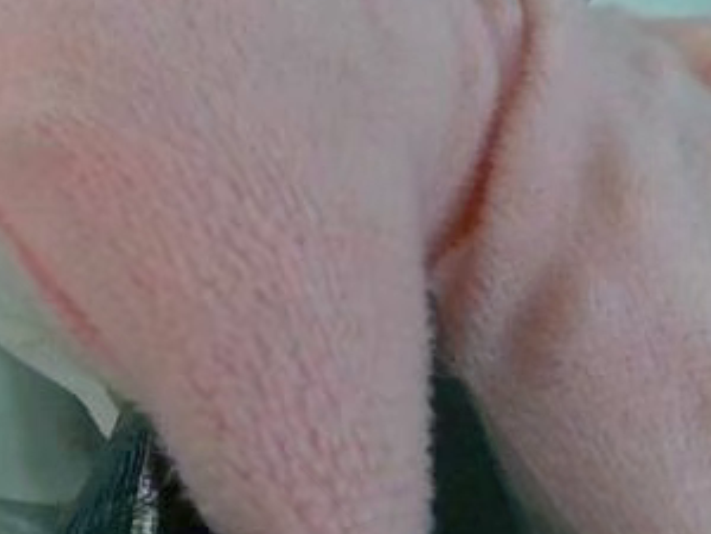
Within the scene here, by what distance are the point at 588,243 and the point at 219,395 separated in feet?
0.188

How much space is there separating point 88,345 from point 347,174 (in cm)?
2.2

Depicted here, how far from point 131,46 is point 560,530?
45 mm

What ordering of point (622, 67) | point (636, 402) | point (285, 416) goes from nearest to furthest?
point (285, 416) → point (636, 402) → point (622, 67)

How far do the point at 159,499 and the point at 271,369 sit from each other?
0.43 inches

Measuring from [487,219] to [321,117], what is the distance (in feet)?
0.118

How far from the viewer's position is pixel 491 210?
0.336 ft

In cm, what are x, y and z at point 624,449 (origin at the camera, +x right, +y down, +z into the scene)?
(2.4, 1.7, 9.2)

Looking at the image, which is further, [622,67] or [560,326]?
[622,67]

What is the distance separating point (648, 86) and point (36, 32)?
0.289 ft

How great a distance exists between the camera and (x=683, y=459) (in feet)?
0.305

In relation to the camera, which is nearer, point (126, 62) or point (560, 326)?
point (126, 62)

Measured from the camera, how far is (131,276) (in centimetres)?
6.2

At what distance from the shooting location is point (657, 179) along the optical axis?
0.378ft

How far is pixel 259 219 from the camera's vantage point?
0.062 meters

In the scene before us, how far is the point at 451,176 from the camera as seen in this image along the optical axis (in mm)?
102

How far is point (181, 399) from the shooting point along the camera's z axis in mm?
60

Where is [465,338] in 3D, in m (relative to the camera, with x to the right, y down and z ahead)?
(0.011, 0.007, 0.097)

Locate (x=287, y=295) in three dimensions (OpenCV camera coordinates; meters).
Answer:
(-0.004, 0.002, 0.061)

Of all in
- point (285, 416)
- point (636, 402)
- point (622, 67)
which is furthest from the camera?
point (622, 67)

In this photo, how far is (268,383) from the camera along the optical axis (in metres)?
0.060

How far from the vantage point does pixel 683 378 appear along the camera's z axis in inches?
3.87

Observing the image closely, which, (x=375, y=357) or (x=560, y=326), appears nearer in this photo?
(x=375, y=357)
